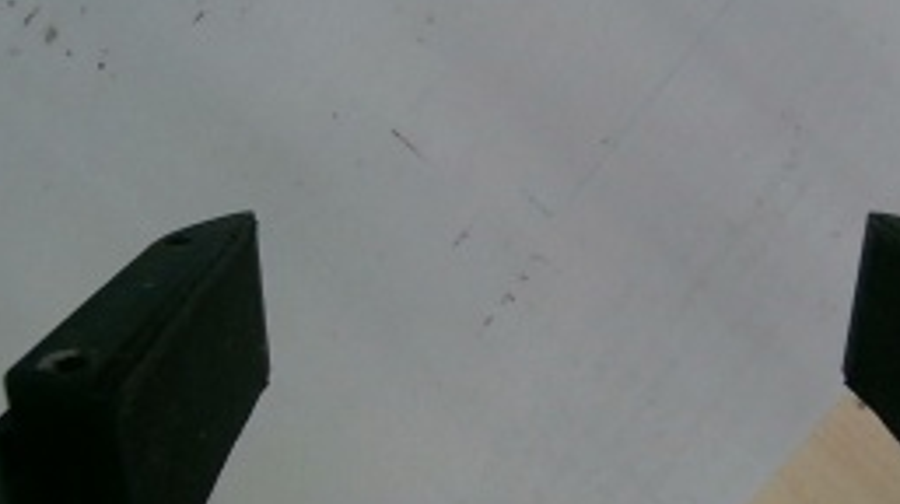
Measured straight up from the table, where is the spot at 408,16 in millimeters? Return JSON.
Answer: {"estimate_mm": 0}
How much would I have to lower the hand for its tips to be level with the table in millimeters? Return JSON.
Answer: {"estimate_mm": 166}
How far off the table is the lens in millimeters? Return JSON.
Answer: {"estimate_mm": 278}
